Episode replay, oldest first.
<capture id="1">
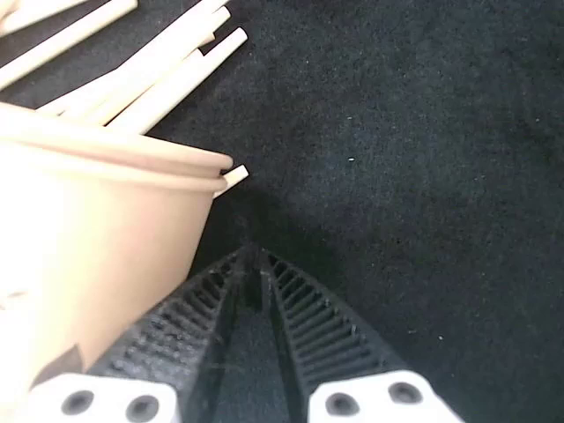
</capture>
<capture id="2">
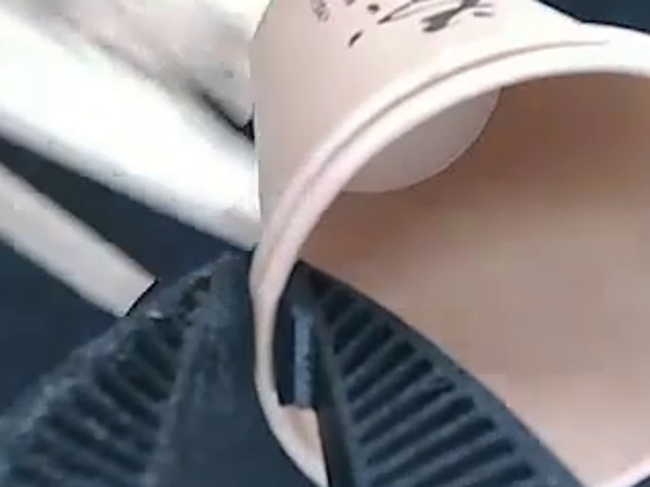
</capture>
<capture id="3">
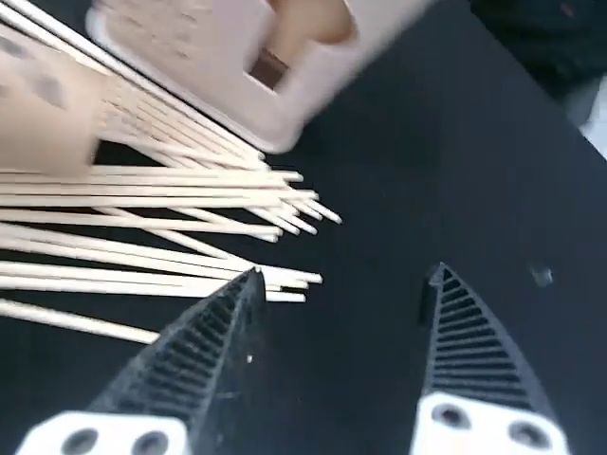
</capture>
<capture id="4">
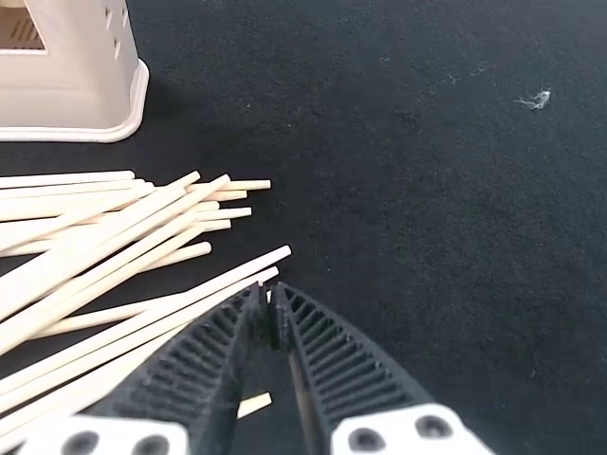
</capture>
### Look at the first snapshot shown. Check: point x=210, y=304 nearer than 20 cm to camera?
yes

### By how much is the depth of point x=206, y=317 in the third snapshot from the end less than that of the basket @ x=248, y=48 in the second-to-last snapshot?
9.7 cm

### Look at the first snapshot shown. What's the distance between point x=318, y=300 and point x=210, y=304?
2.9 cm

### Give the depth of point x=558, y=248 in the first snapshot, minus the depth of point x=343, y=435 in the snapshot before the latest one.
-12.6 cm

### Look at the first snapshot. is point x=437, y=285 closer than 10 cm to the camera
no

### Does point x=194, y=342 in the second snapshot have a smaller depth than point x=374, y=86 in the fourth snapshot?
yes

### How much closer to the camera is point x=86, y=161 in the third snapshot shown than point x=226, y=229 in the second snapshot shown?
11.6 cm

